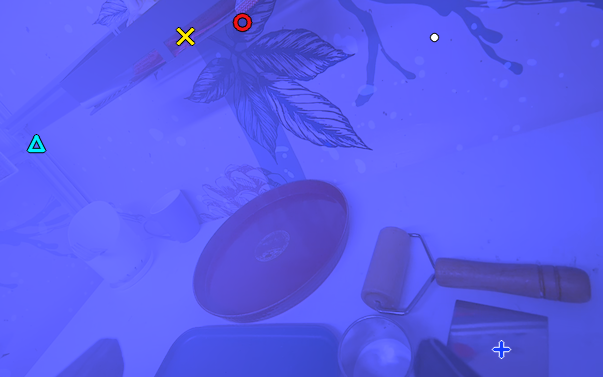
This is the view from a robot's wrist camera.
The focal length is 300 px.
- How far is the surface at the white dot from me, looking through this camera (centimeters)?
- 47.8 cm
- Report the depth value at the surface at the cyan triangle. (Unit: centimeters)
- 69.4 cm
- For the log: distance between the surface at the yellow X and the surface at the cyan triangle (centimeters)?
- 62.9 cm
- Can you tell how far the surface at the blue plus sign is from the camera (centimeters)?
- 28.9 cm
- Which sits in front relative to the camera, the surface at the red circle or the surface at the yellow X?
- The surface at the yellow X
